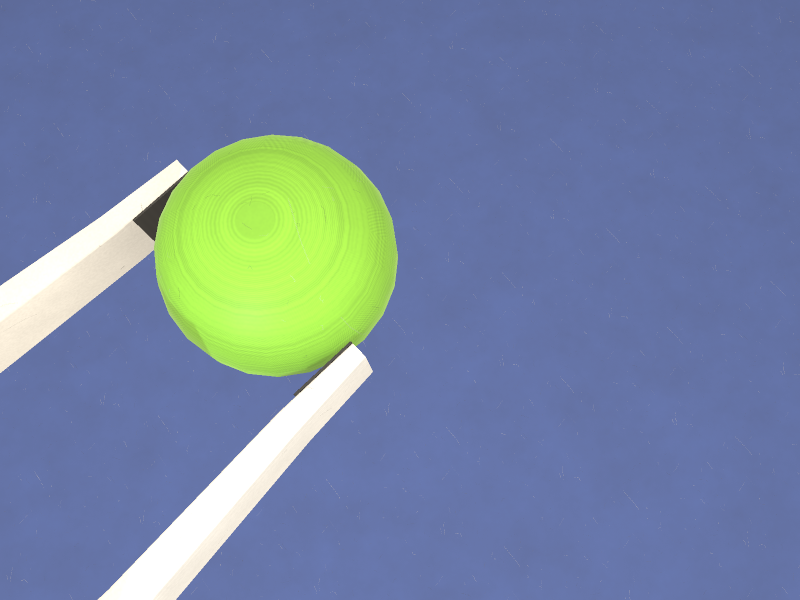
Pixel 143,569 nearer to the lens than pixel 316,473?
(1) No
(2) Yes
(2) Yes
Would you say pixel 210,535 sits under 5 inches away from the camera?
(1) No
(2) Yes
(1) No
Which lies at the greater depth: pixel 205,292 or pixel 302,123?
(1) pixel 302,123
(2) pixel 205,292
(1) pixel 302,123
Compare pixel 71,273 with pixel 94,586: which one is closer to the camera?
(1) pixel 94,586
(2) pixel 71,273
(2) pixel 71,273
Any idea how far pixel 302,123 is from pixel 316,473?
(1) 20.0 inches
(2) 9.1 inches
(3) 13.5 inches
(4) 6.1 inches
(1) 20.0 inches
